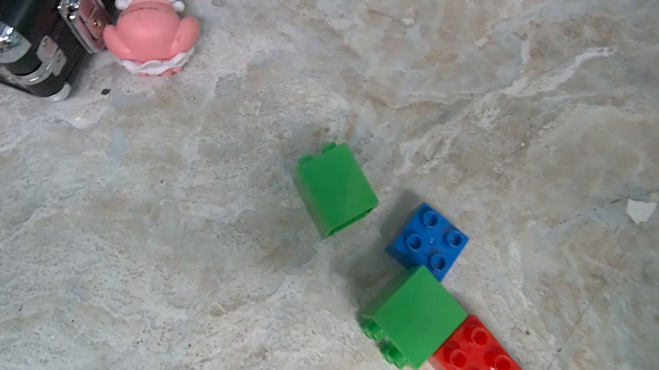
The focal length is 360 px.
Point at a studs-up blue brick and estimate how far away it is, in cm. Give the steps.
Position in the image: (429, 243)
Opposite edges: (411, 267), (448, 221)
Span in pixels = √((448 − 411)² + (267 − 221)²) = 59 px
Physical span ≈ 3.4 cm
Distance from the camera = focal length × physical span / span in pixels = 360 × 3.4 / 59 = 20.7 cm
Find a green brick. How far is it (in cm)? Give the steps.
Position in the image: (335, 191)
Opposite edges: (315, 155), (352, 223)
Span in pixels = √((352 − 315)² + (223 − 155)²) = 77 px
Physical span ≈ 4.1 cm
Distance from the camera = focal length × physical span / span in pixels = 360 × 4.1 / 77 = 19.2 cm
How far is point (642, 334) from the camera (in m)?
0.21
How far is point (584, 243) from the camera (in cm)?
22.7
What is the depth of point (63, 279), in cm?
21.7
